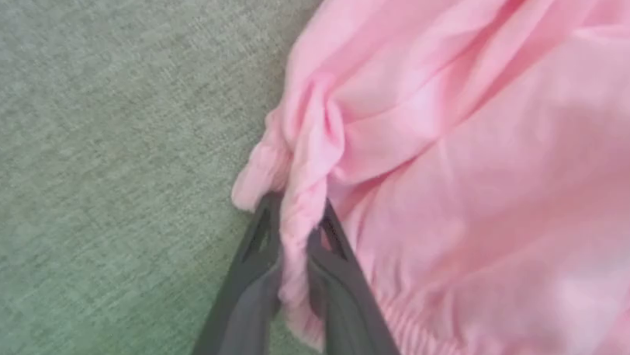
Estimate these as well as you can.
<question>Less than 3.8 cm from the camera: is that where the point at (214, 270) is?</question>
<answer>no</answer>
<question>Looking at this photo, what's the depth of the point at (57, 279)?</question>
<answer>Depth: 8 cm.</answer>
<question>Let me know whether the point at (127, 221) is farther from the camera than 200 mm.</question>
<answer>no</answer>
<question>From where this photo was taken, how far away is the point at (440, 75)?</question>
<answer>It's 11 cm away.</answer>
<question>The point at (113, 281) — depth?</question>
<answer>Its depth is about 8 cm.</answer>
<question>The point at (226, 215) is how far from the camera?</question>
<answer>9 cm or so.</answer>
